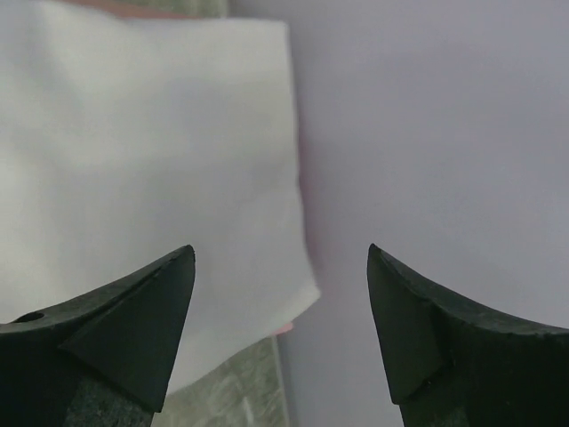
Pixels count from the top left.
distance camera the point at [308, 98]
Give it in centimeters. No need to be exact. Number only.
27
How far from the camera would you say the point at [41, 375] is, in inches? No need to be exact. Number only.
2
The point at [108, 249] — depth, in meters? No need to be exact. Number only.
0.18
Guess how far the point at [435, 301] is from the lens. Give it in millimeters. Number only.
86
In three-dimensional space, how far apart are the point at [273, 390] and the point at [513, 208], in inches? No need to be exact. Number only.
11
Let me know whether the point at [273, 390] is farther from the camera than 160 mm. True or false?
true
